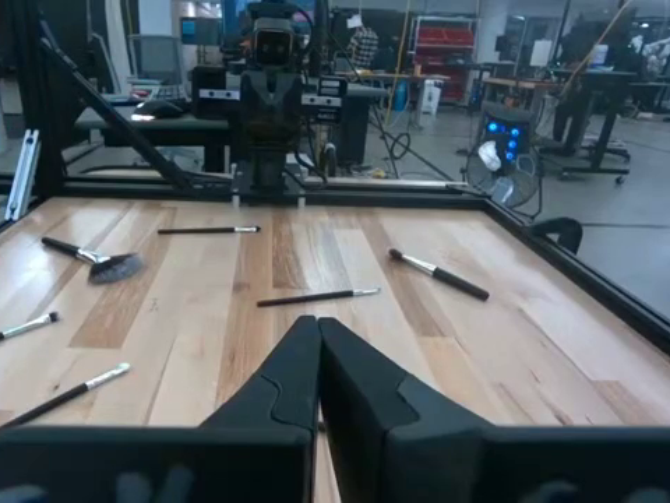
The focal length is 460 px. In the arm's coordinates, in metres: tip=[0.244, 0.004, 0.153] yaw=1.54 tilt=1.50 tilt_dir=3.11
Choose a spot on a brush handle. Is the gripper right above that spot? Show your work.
Brush handle: at (81, 389)
Spot straight below the gripper: below the picture
Error right in the picture ≈ -0.142 m
Error up in the picture ≈ 0.177 m
Picture right, in the arm's axes = (cos(yaw), sin(yaw)) = (cos(1.54), sin(1.54)) = (0.031, 1.000)
Picture up, in the arm's axes = (-sin(yaw), cos(yaw)) = (-1.000, 0.031)
Move = error right * picture right + error up * picture up = -0.142 * (0.031, 1.000) + 0.177 * (-1.000, 0.031) = (-0.181, -0.137) m
Goal = tip + move = (0.244, 0.004) + (-0.181, -0.137) = (0.063, -0.133) m
Length of the move = sqrt((-0.181)^2 + (-0.137)^2) = 0.227 m
Lined up (within 0.02 m)? 0.227 >= 0.02, so no
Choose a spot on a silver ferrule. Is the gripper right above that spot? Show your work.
Silver ferrule: at (122, 369)
Spot straight below the gripper: below the picture
Error right in the picture ≈ -0.119 m
Error up in the picture ≈ 0.203 m
Picture right, in the arm's axes = (cos(yaw), sin(yaw)) = (cos(1.54), sin(1.54)) = (0.031, 1.000)
Picture up, in the arm's axes = (-sin(yaw), cos(yaw)) = (-1.000, 0.031)
Move = error right * picture right + error up * picture up = -0.119 * (0.031, 1.000) + 0.203 * (-1.000, 0.031) = (-0.207, -0.113) m
Goal = tip + move = (0.244, 0.004) + (-0.207, -0.113) = (0.037, -0.109) m
Length of the move = sqrt((-0.207)^2 + (-0.113)^2) = 0.236 m
Lined up (within 0.02 m)? 0.236 >= 0.02, so no
